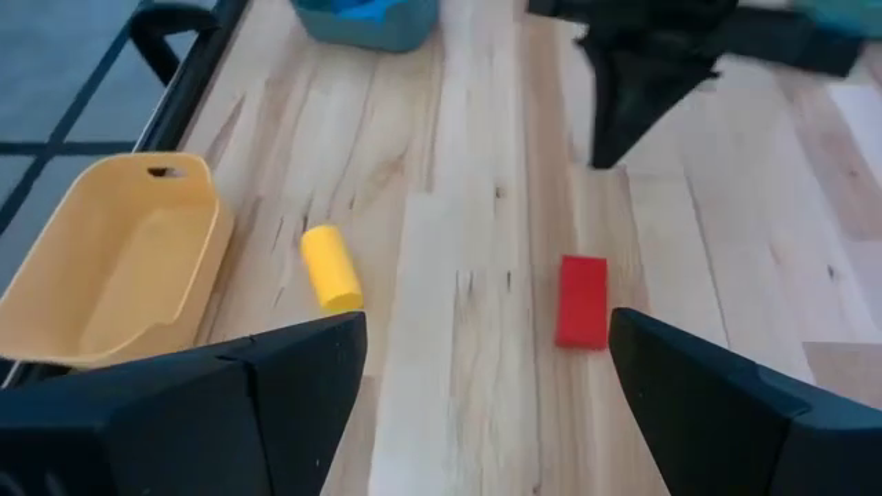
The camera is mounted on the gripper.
If the red block near (582, 301) and the yellow block near (331, 266) are sorted by x with reverse=False, which ends up last, the red block near (582, 301) or the yellow block near (331, 266)? -> the red block
Told to pick the object farther right in the photo, which should the robot choose: the yellow block near (331, 266) or the red block near (582, 301)? -> the red block
